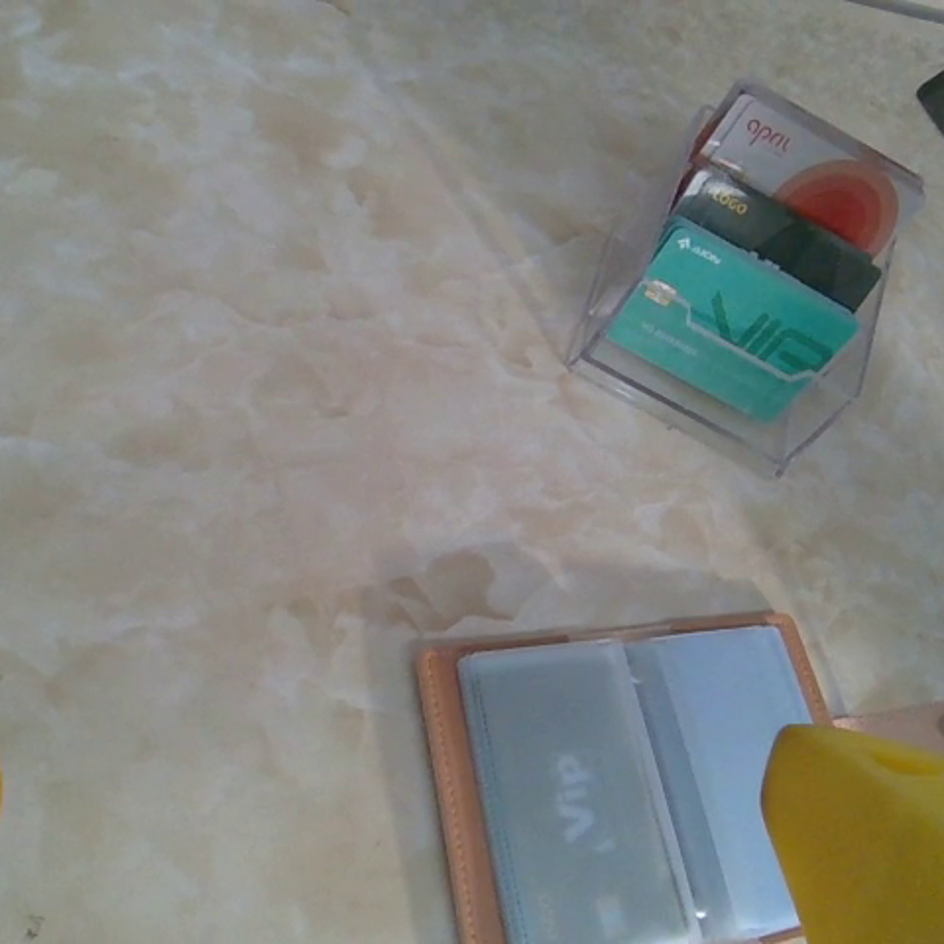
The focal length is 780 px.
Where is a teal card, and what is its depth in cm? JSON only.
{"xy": [722, 319], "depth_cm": 31.8}
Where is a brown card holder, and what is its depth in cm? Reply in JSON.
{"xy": [931, 722], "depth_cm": 28.5}
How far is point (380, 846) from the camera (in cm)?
22.8
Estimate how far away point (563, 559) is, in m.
0.289
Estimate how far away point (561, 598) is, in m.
0.282
